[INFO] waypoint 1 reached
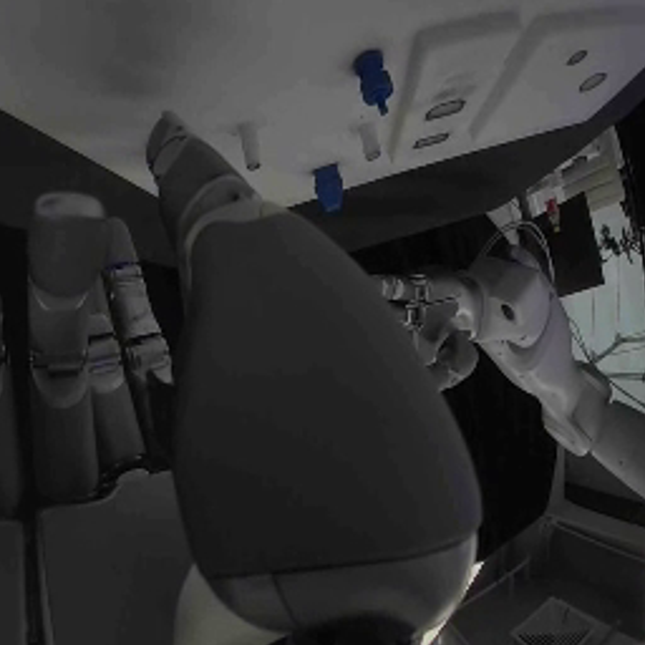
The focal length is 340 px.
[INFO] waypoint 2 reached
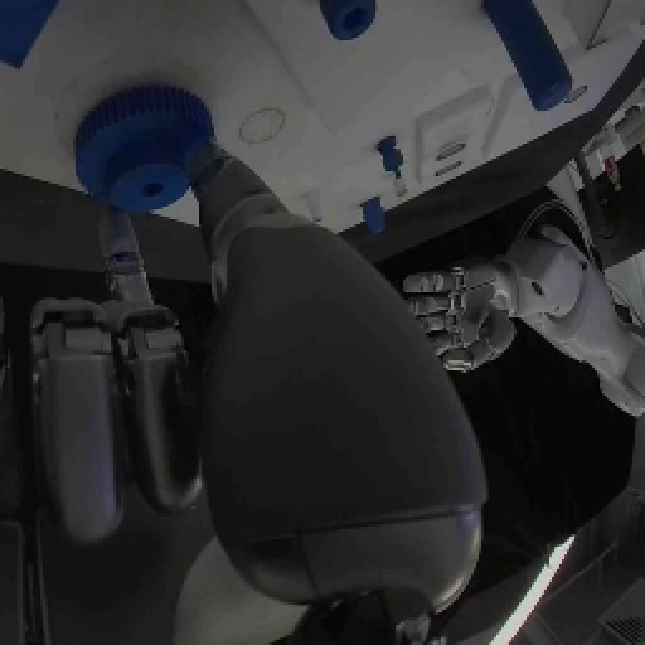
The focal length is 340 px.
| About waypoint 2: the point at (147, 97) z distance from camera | 9.1 cm |
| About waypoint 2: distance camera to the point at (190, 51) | 8.8 cm |
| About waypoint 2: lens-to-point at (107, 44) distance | 6.9 cm |
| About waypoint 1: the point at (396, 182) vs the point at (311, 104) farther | the point at (396, 182) |
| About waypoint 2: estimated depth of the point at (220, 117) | 12.7 cm |
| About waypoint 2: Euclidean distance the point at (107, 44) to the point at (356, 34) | 7.1 cm |
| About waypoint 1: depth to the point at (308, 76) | 13.3 cm |
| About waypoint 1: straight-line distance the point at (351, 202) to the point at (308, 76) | 22.0 cm |
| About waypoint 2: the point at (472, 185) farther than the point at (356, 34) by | 34.4 cm |
